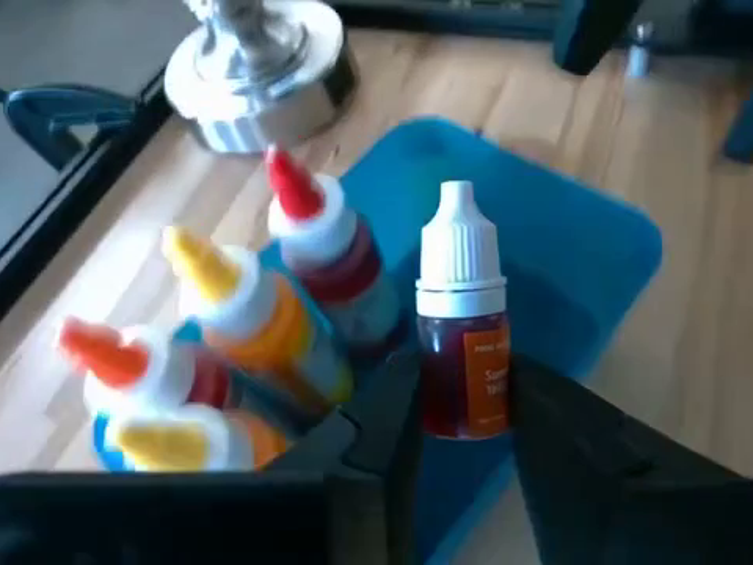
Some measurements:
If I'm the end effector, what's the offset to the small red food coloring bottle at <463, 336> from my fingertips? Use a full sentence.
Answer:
Along the gripper's own axes, the small red food coloring bottle at <463, 336> is offset from the fingertips by 3 millimeters to the left, 14 millimeters up and 10 millimeters back.
